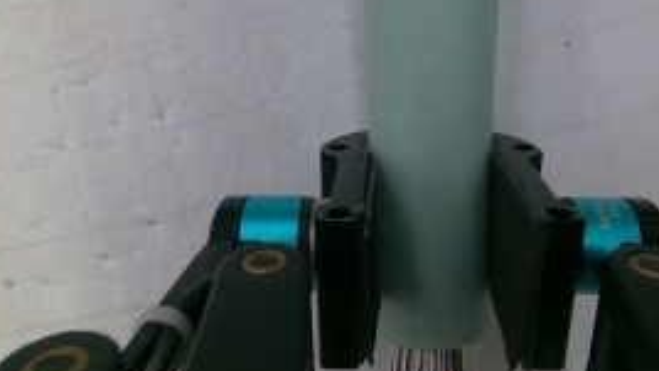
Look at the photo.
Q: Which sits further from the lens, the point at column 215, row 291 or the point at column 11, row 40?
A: the point at column 11, row 40
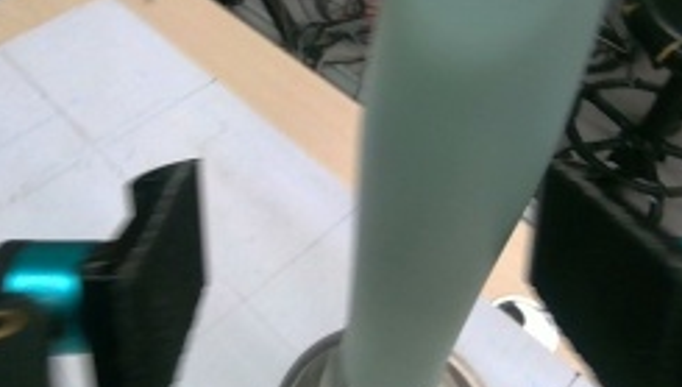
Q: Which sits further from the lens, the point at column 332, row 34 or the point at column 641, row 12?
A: the point at column 332, row 34
